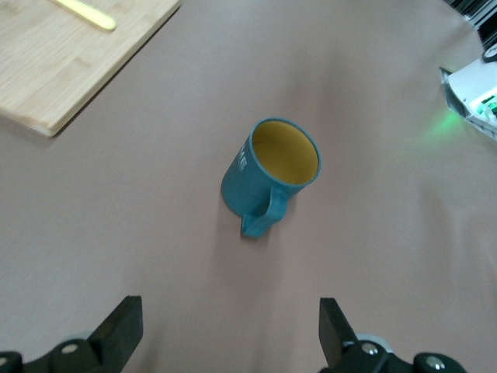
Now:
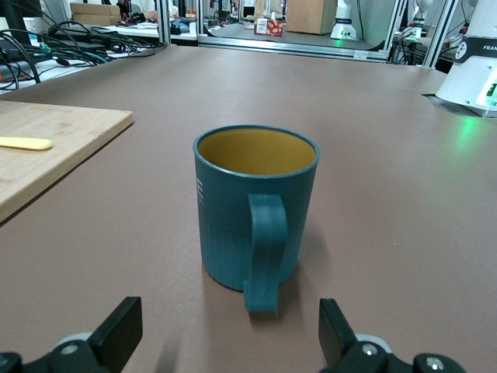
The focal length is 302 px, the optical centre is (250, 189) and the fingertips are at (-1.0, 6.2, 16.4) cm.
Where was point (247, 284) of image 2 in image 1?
[247, 217]
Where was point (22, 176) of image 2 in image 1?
[97, 62]
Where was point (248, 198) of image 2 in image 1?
[270, 189]
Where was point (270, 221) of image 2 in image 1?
[277, 211]
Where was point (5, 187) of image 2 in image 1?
[86, 72]
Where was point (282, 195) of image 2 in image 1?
[288, 192]
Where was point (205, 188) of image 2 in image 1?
[247, 167]
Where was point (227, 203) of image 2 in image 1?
[257, 183]
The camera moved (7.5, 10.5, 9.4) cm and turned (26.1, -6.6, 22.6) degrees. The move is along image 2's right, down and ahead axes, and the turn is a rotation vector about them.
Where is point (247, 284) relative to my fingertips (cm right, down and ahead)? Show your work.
Same point in image 1: (247, 217)
Lens distortion: small
Corrected for the turn = (247, 217) rotated by (-26.1, 6.6, -22.6) degrees = (327, 361)
Parallax in x = 327 - 247 = 80 px
Pixels from centre = 327 - 250 = 77 px
Depth = (focal length * move right - pixels from centre * move ahead) / parallax = (302 * 7.5 - 77 * 9.4) / 80 = (2265 - 723.8) / 80 = 1541.2 / 80 = 19.3 cm
Right of the camera = (x - centre x) * depth / focal length = (247 - 250) * 19.3 / 302 = -0.2 cm
Down from the camera = (y - centre y) * depth / focal length = (284 - 189) * 19.3 / 302 = 6.1 cm
Offset = (right, down, depth) - fingertips = (-0.2, 6.1, 19.3) - (-1.0, 6.2, 16.4) = (0.8, -0.1, 2.9) cm
Between the fingers? no
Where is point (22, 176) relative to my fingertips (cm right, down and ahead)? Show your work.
Same point in image 1: (97, 62)
Lens distortion: small
Corrected for the turn = (97, 62) rotated by (-26.1, 6.6, -22.6) degrees = (135, 261)
Parallax in x = 135 - 22 = 113 px
Pixels from centre = 135 - 250 = -115 px
Depth = (focal length * move right - pixels from centre * move ahead) / parallax = (302 * 7.5 - (-115) * 9.4) / 113 = (2265 - (-1081)) / 113 = 3346 / 113 = 29.6 cm
Right of the camera ~ -22.7 cm
Down from the camera ~ -1.3 cm
Offset = (right, down, depth) - fingertips = (-22.7, -1.3, 29.6) - (-1.0, 6.2, 16.4) = (-21.7, -7.5, 13.2) cm
Between the fingers? no
